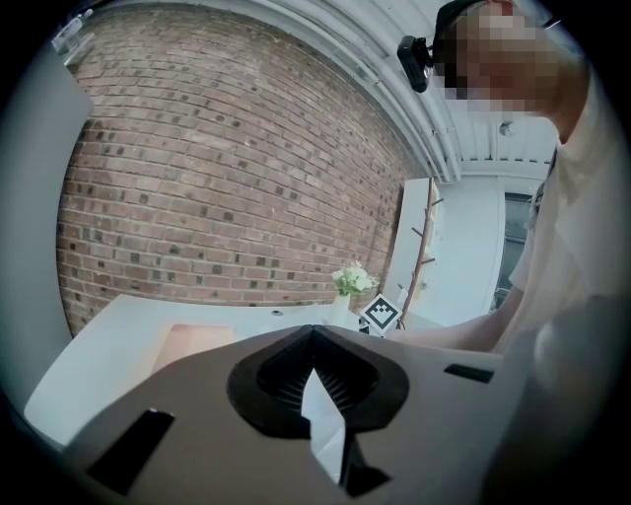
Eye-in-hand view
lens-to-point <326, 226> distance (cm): 88.3
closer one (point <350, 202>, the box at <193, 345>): box at <193, 345>
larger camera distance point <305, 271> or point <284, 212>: point <305, 271>
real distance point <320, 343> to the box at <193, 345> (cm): 48.2
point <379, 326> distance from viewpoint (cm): 26.2
